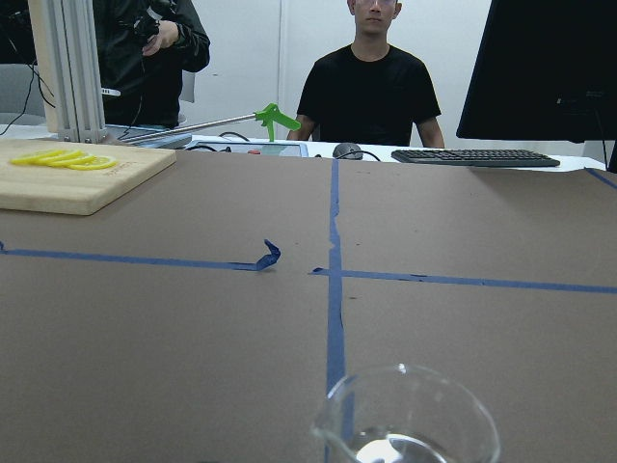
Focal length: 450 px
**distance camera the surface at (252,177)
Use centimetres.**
59.4

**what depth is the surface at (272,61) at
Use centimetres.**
247.4

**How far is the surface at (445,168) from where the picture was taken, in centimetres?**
70.0

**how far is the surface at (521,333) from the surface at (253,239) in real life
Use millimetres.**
228

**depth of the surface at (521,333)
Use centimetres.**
28.6

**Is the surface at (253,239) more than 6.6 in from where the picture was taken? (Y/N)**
Y

